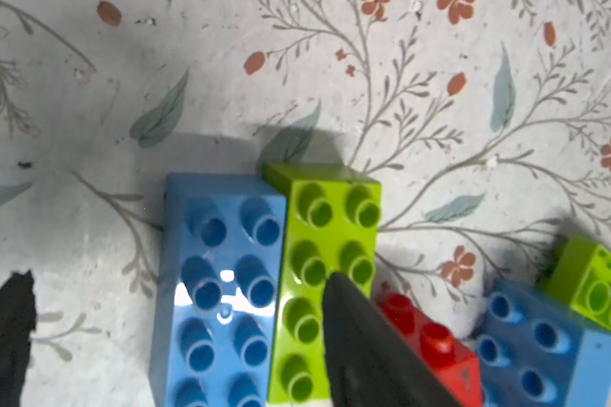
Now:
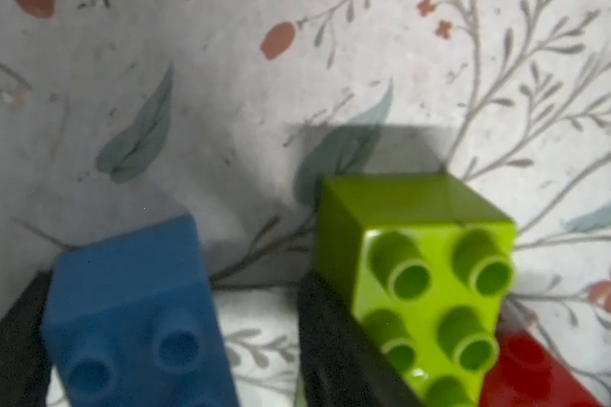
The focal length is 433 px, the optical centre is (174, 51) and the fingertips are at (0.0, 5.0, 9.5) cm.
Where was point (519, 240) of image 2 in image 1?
[397, 223]
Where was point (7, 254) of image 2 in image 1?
[55, 194]
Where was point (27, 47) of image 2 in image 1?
[99, 43]
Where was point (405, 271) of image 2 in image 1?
[317, 206]
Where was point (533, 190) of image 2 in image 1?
[404, 187]
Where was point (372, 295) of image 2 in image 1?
[297, 227]
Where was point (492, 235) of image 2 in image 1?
[368, 189]
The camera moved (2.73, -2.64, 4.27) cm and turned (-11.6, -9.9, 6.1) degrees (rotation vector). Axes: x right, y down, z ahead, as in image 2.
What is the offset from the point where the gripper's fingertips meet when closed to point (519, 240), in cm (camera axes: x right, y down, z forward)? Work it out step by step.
Match in image 1: (397, 223)
Lens distortion: small
With the camera's turn undone = (397, 223) rotated by (11.6, 9.9, -6.1) degrees = (500, 112)
Parallax in y = 112 − 240 = -128 px
Pixels from centre = 112 − 51 = 61 px
Depth = (focal length × move down − pixels from centre × move ahead) / parallax = (433 × (-2.64) − 61 × 4.27) / (-128) = (-1143.12 − 260.47) / (-128) = -1403.59 / (-128) = 11.0 cm
Right of the camera ≈ 8.8 cm
Down from the camera ≈ 4.5 cm
From the fingertips = (right, down, depth) − fingertips = (8.8, 4.5, 11.0) − (0.0, 5.0, 9.5) = (8.8, -0.5, 1.5) cm
Would closing now pinch that exact spot? no
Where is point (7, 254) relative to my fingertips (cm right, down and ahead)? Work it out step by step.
Match in image 1: (55, 194)
Lens distortion: small
With the camera's turn undone = (55, 194) rotated by (11.6, 9.9, -6.1) degrees = (146, 106)
Parallax in y = 106 − 254 = -148 px
Pixels from centre = 106 − 51 = 55 px
Depth = (focal length × move down − pixels from centre × move ahead) / parallax = (433 × (-2.64) − 55 × 4.27) / (-148) = (-1143.12 − 234.85) / (-148) = -1377.97 / (-148) = 9.3 cm
Right of the camera ≈ -3.6 cm
Down from the camera ≈ 4.1 cm
From the fingertips = (right, down, depth) − fingertips = (-3.6, 4.1, 9.3) − (0.0, 5.0, 9.5) = (-3.6, -0.9, -0.2) cm
Would closing now pinch that exact spot? maybe
